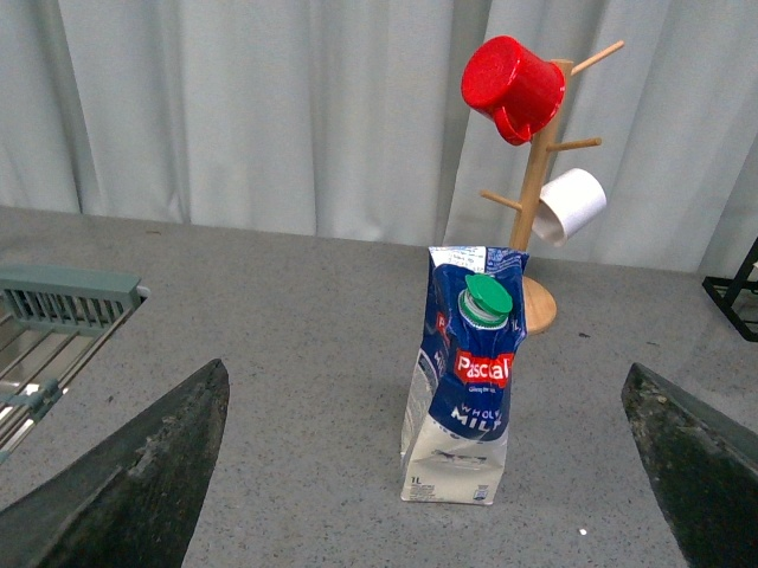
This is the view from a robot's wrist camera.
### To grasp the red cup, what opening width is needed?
I'd put it at 4 inches.

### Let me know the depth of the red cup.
Looks like 16 inches.

